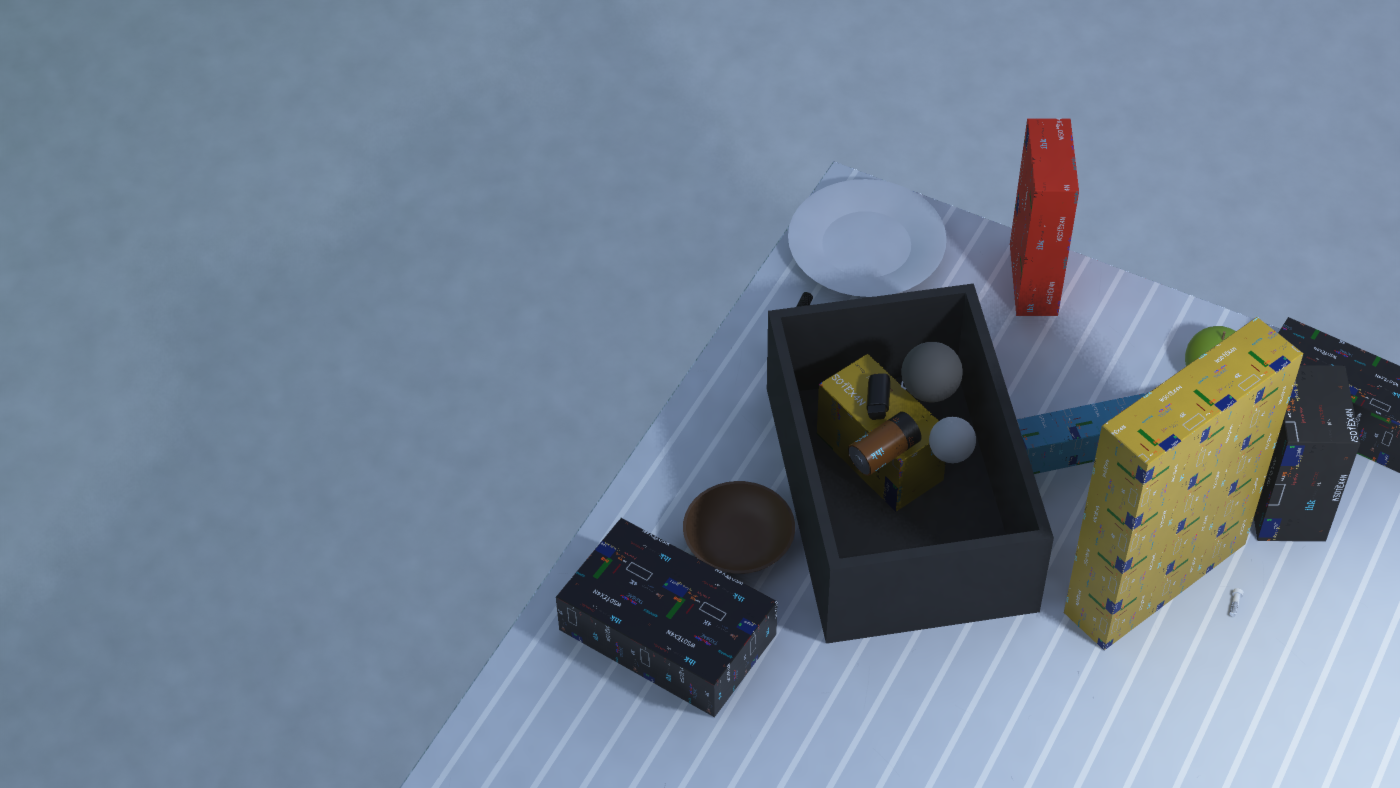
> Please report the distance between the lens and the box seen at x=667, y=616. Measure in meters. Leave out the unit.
2.07
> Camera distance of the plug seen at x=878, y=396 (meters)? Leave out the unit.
2.17
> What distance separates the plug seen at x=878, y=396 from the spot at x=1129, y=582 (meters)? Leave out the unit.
0.30
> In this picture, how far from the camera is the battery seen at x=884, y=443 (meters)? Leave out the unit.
2.12
